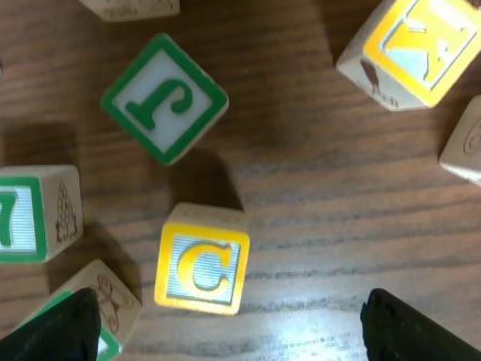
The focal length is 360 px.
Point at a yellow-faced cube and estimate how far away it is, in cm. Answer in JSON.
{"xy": [205, 247], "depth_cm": 11.9}
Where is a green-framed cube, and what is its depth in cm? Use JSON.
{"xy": [165, 100], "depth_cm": 11.1}
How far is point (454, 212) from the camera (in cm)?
14.8
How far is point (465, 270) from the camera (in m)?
0.151
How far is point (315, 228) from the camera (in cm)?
14.9
